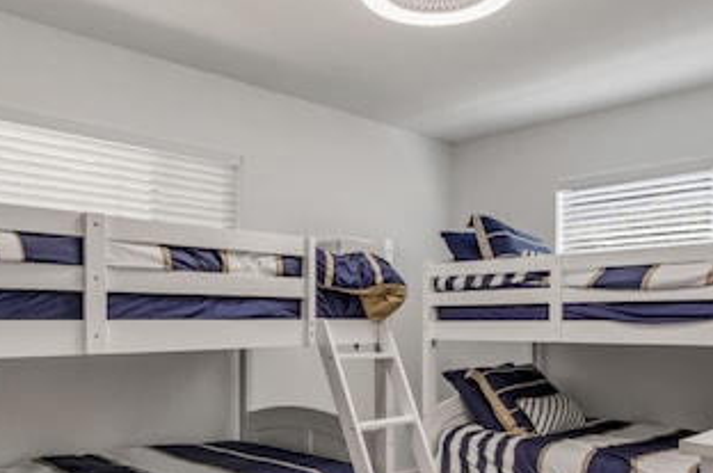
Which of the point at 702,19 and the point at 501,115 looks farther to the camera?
the point at 501,115

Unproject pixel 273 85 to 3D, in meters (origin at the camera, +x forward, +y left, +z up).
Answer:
(3.81, 0.43, 0.76)

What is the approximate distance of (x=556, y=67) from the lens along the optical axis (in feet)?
11.4

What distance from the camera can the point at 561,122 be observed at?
170 inches

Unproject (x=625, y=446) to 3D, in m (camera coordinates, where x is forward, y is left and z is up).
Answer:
(2.91, -1.17, -0.91)

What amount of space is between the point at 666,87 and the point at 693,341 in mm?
1588

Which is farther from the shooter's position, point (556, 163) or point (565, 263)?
point (556, 163)

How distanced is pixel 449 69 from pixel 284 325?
1.80 meters

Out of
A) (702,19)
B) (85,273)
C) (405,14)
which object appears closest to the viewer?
(85,273)

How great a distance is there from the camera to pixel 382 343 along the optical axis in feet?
8.42

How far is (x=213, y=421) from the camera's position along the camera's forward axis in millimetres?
3419

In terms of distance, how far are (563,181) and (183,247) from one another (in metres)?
2.81

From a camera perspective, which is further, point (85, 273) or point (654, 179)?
point (654, 179)

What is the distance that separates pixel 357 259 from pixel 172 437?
149 centimetres

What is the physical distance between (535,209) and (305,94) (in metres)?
1.57

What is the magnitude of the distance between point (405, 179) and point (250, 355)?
1.65 metres

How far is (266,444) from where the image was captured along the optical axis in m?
3.09

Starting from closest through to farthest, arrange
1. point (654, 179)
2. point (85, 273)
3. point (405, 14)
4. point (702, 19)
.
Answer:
point (85, 273) → point (405, 14) → point (702, 19) → point (654, 179)

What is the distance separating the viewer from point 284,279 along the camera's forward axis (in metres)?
2.28

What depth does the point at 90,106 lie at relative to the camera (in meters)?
3.20

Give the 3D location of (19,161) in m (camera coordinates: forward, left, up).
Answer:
(3.00, 1.37, 0.29)

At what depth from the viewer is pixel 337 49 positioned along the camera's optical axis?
3309mm

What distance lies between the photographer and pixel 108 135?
3.25m
